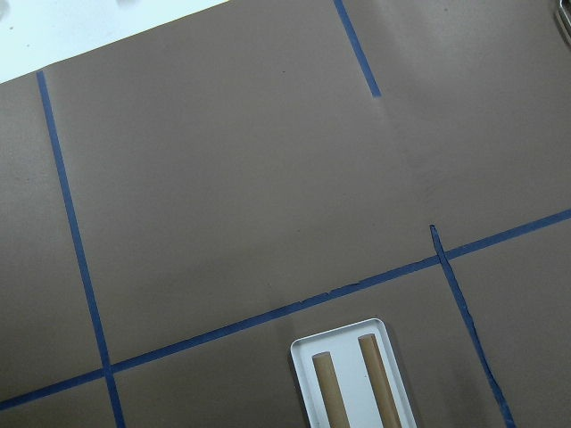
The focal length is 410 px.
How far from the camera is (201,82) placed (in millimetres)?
531

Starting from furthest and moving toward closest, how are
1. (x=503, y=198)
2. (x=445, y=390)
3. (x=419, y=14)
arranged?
(x=419, y=14), (x=503, y=198), (x=445, y=390)

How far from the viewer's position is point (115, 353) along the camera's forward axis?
1.569ft

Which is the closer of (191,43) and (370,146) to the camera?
(370,146)

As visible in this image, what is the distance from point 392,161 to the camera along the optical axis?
0.492 meters

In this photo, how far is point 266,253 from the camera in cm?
48.5

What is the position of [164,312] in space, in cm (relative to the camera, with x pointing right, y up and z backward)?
(-14.1, -11.2, -48.3)

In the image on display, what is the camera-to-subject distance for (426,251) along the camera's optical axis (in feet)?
1.543

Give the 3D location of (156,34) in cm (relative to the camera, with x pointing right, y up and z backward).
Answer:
(-17.1, 24.1, -54.9)

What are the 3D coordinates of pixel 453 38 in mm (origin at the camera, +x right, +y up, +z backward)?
(208, 220, -513)

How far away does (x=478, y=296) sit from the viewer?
456mm

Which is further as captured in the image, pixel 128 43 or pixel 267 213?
pixel 128 43

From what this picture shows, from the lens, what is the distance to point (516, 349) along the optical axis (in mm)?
443

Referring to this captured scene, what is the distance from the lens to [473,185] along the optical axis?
0.478m

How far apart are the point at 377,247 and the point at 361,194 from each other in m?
0.064

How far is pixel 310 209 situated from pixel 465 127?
208 mm

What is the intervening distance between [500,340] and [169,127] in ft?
1.502

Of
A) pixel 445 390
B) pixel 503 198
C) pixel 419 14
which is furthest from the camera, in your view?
pixel 419 14

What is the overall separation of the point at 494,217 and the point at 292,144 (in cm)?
24.8

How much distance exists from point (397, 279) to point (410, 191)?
0.340 ft

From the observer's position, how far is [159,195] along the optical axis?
0.509 metres

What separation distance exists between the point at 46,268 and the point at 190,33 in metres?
0.349

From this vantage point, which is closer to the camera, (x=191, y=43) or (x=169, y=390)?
(x=169, y=390)
